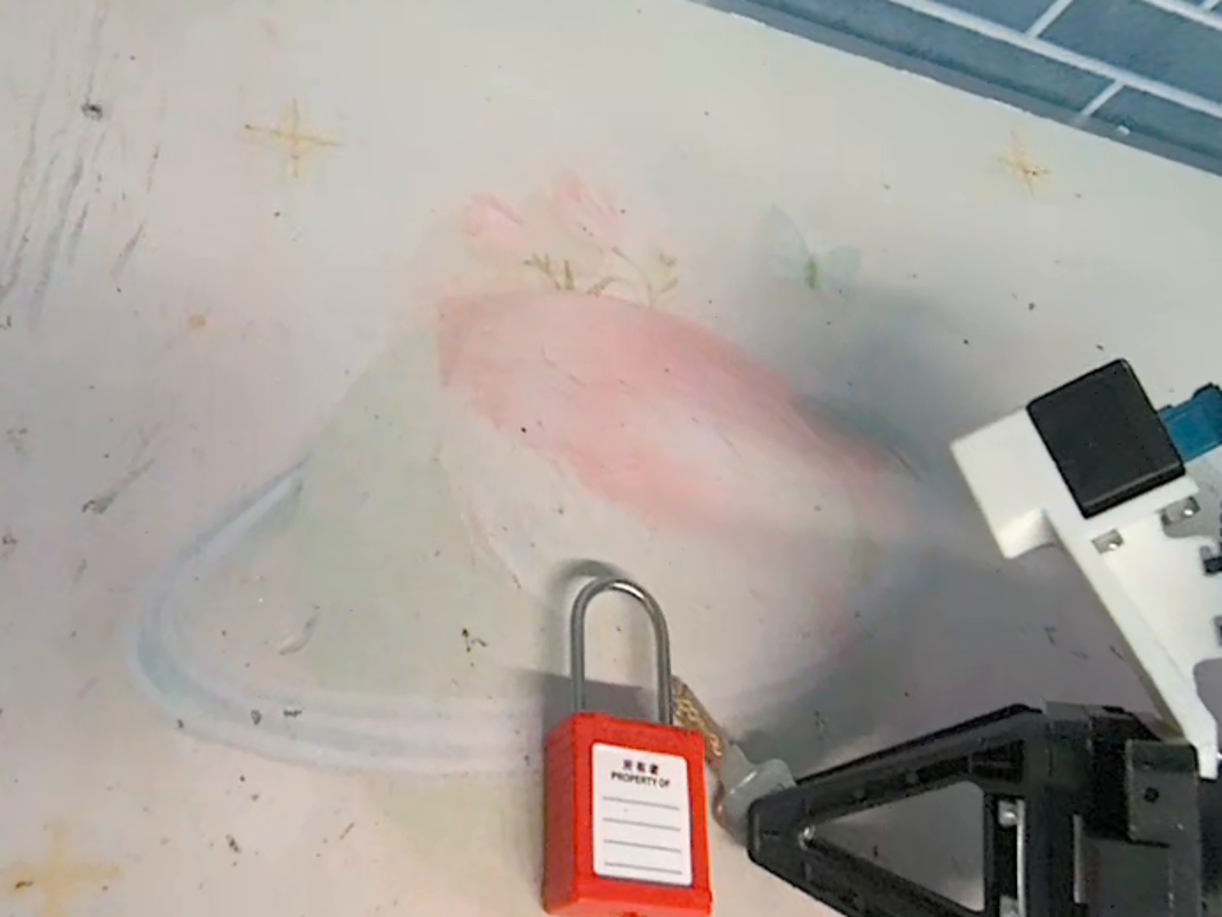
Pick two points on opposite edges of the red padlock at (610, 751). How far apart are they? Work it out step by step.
True size ≈ 4.2 cm
Endpoints: (547, 753), (702, 749)
Size in the image = sqrt((702 - 547)^2 + (753 - 749)^2) = 155 px
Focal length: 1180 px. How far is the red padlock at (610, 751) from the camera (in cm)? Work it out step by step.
Distance from the camera = focal length * true size / size in the image = 1180 * 4.2 / 155 = 32.0 cm
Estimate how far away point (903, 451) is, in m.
0.42
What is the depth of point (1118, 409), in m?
0.28
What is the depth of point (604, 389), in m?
0.38
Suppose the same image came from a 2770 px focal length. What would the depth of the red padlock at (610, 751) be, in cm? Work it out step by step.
Distance from the camera = focal length * true size / size in the image = 2770 * 4.2 / 155 = 75.1 cm
